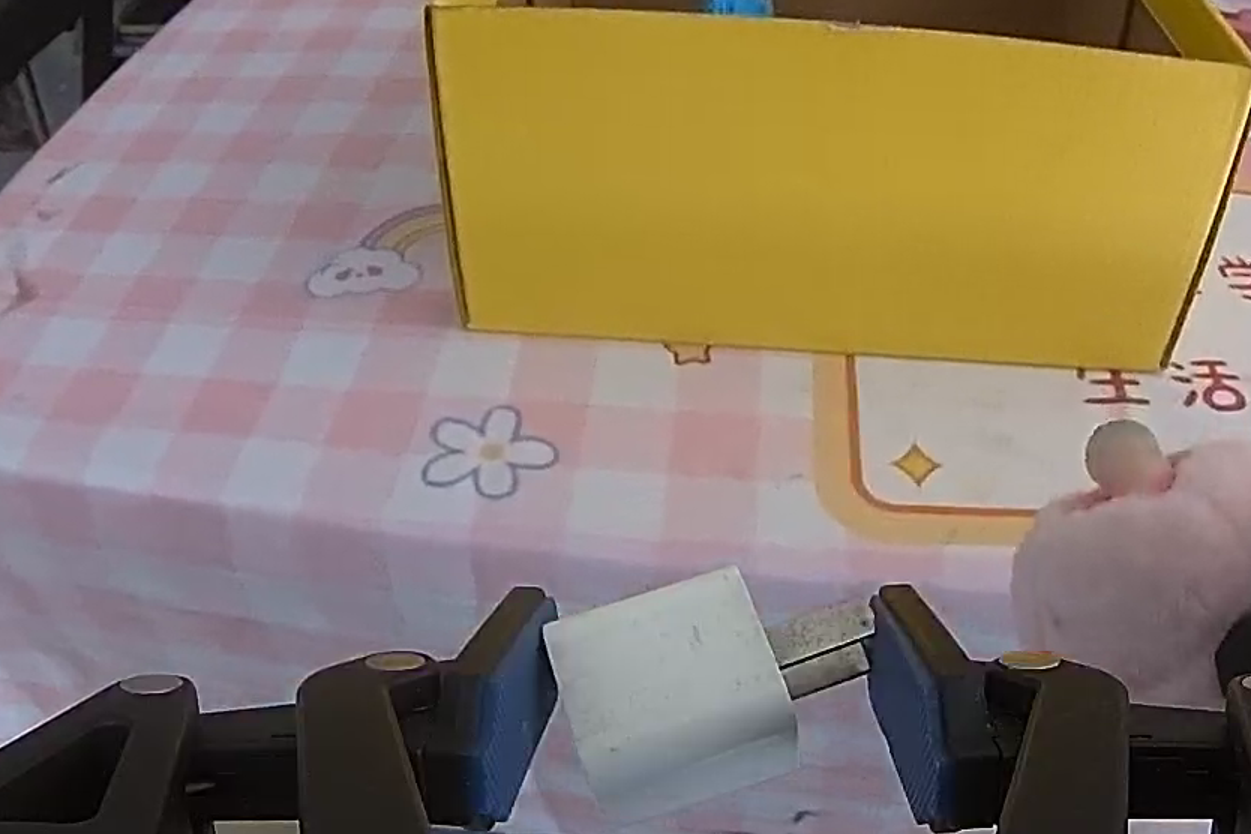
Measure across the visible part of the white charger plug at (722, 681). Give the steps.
Actual span ~ 2.7 cm
Endpoints: (694, 580), (751, 785)
Span in pixels = sqrt((751 - 694)**2 + (785 - 580)**2) = 213 px
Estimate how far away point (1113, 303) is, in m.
0.345
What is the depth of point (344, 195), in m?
0.426
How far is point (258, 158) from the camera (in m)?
0.445
